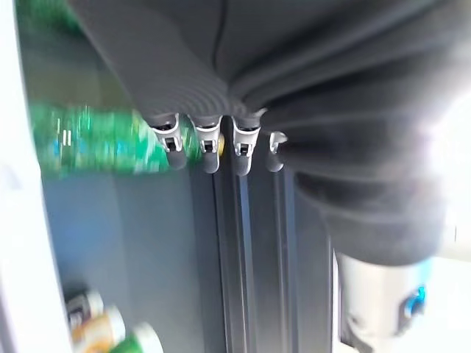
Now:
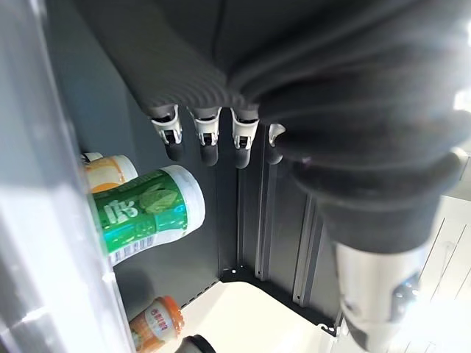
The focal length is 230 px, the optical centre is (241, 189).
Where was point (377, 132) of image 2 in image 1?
on the gripper
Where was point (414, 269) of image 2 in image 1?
on the gripper
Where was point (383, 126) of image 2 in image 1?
on the gripper
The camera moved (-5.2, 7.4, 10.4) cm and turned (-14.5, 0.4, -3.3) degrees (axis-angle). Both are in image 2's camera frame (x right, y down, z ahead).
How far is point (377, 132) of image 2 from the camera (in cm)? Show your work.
In image 1: it moves with the camera, so can't triangulate
Depth by eye: about 5.4 cm
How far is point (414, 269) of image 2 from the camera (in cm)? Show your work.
In image 1: it moves with the camera, so can't triangulate
Depth by eye: about 7.6 cm
